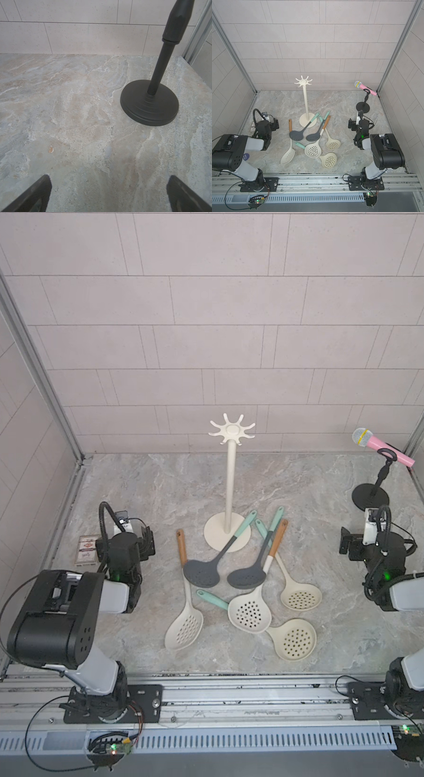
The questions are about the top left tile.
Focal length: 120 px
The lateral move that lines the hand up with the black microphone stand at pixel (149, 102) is 79 mm right.
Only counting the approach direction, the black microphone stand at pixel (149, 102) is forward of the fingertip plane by 152 mm.
